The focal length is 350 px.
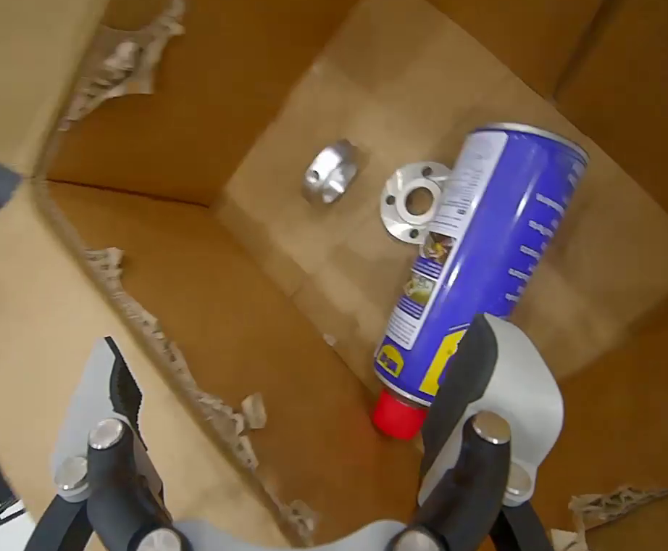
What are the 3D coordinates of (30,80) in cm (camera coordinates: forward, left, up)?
(15.3, 14.3, 9.3)

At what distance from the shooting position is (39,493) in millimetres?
165

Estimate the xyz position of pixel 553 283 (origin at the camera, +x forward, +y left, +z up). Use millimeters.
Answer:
(244, -147, -7)

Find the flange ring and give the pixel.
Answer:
[395,213]

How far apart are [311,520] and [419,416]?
0.104 meters

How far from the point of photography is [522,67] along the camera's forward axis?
0.731ft

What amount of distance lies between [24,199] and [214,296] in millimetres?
119

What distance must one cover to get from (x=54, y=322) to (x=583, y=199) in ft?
1.052

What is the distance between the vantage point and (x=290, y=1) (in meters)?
0.226

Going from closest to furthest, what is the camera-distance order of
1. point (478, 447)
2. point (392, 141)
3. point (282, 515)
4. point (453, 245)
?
point (478, 447), point (282, 515), point (453, 245), point (392, 141)

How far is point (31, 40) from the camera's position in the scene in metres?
0.145

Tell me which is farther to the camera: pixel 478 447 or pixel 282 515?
pixel 282 515

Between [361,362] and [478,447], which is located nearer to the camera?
[478,447]

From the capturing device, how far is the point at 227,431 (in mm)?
161

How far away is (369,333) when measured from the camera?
28.8 cm

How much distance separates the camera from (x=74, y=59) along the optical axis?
15.6 centimetres

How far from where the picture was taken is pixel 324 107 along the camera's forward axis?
0.282 metres

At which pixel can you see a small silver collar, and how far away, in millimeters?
[330,169], 260 millimeters

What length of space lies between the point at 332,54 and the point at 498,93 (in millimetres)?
125
